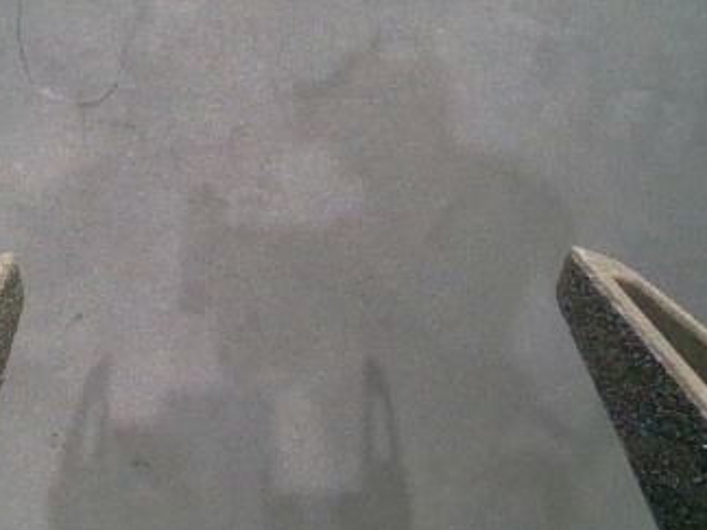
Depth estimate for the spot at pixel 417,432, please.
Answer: 27.3 centimeters
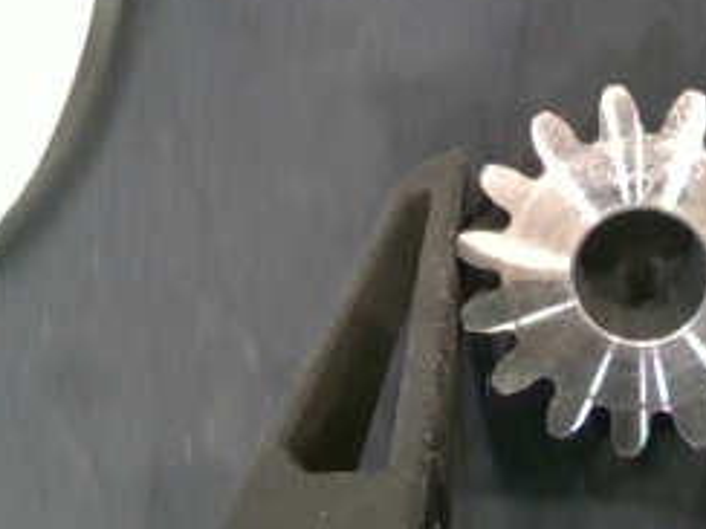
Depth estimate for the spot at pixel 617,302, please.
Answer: 10.6 centimeters
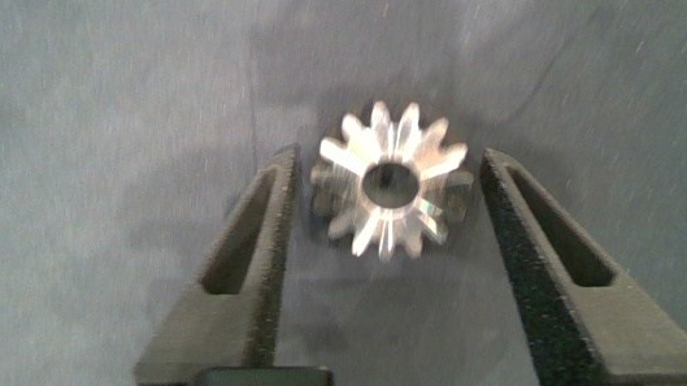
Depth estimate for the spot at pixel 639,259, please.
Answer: 13.7 centimeters
